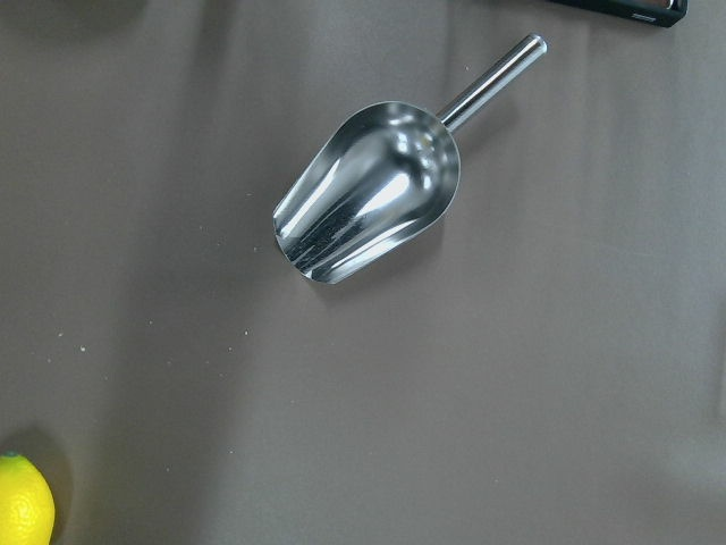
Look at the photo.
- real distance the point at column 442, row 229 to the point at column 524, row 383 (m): 0.133
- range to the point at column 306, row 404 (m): 0.389
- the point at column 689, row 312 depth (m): 0.417
